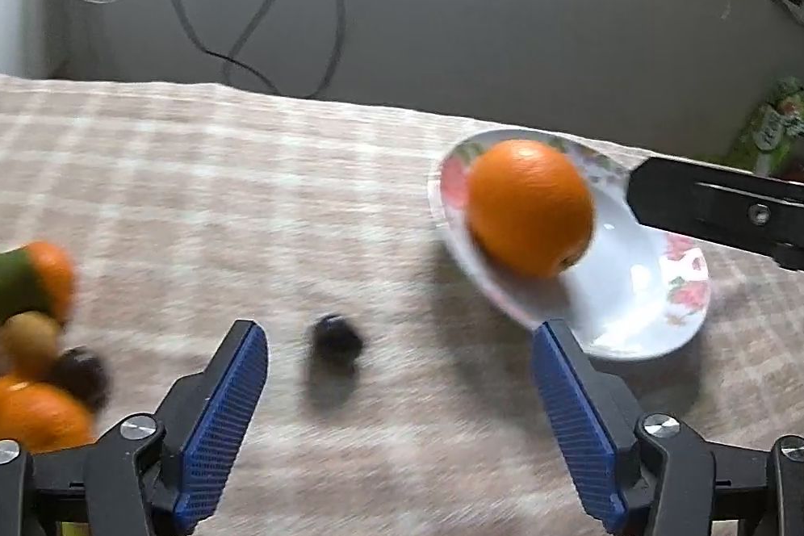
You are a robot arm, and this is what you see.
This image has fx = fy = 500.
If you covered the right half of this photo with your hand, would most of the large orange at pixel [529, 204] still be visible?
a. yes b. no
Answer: b.
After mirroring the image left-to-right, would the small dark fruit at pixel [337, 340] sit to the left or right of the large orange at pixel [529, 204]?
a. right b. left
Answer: a.
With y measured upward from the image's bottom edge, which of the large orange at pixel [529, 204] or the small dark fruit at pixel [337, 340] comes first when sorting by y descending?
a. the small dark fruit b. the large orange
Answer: b.
